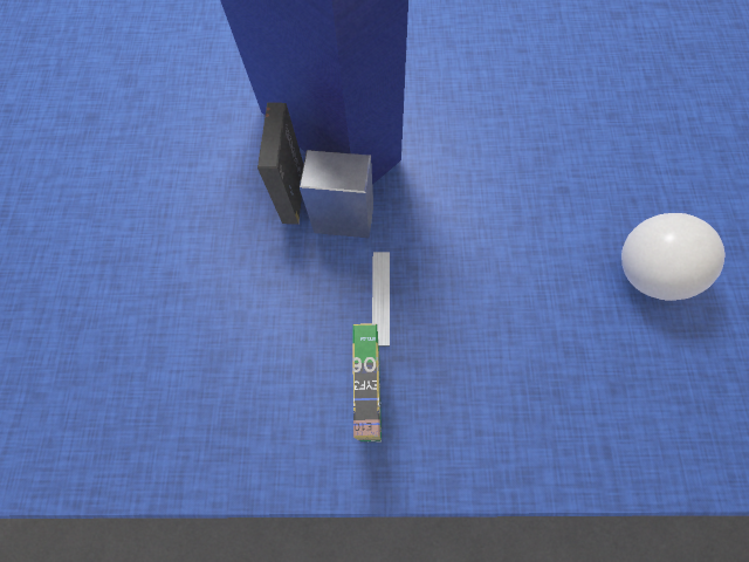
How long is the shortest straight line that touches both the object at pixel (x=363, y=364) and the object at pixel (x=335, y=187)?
~8.4 centimeters.
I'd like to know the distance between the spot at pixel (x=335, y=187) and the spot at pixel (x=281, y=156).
~3.9 centimeters.
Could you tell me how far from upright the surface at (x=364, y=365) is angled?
~90°.
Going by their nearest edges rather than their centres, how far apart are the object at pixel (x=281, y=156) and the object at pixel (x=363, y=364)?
~10.6 centimeters.
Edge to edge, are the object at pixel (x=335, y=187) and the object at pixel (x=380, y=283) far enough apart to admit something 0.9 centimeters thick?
Yes.
